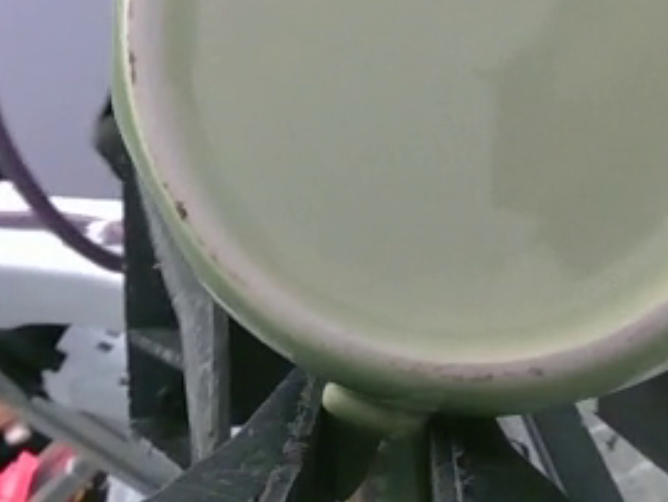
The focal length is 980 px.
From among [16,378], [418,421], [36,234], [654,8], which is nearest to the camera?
[654,8]

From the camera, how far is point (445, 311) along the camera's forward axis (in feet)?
0.32

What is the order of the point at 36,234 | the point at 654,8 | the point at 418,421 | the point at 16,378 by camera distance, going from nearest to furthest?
the point at 654,8 → the point at 418,421 → the point at 36,234 → the point at 16,378

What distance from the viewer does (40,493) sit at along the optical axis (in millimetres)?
1374

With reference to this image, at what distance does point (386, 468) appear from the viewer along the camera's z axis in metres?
0.12

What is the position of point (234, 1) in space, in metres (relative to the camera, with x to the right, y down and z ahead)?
(-0.009, -0.023, 0.091)

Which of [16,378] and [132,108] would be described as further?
[16,378]

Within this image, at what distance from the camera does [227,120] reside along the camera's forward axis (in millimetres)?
94

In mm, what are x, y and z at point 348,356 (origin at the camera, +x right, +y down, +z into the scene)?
(2, 11, 98)

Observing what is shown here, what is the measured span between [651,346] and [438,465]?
0.03 meters

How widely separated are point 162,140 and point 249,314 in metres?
0.02

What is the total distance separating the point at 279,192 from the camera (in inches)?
3.73

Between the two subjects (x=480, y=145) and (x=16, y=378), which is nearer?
(x=480, y=145)

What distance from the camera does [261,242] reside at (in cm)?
9.6

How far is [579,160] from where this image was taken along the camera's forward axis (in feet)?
0.29

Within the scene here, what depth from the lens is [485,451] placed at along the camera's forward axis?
0.10 metres

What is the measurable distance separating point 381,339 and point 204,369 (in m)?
0.09

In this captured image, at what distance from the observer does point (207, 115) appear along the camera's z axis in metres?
0.09

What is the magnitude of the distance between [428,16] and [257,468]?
1.84 inches

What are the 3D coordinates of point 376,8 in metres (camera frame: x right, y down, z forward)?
(0.004, -0.022, 0.089)

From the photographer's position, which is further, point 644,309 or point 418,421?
point 418,421

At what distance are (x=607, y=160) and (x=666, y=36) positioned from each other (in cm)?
1.2
